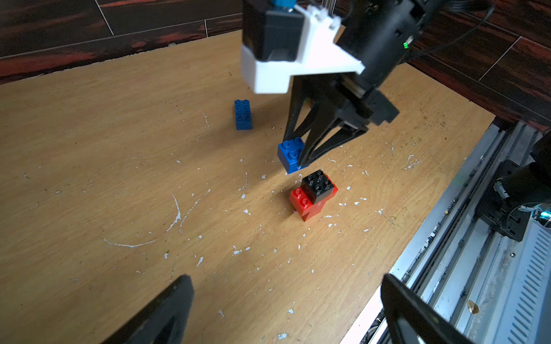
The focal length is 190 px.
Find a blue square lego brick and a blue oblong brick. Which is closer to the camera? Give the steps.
Blue square lego brick: pixel (289, 155), depth ≈ 22.1 cm
Blue oblong brick: pixel (243, 115), depth ≈ 38.7 cm
Comparison: 22.1 < 38.7
Answer: blue square lego brick
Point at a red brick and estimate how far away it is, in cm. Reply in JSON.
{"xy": [299, 201], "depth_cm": 26.1}
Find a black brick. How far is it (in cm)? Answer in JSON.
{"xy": [317, 184], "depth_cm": 24.9}
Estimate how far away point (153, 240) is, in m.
0.27
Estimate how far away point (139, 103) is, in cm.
39.4
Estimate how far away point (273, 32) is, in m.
0.11
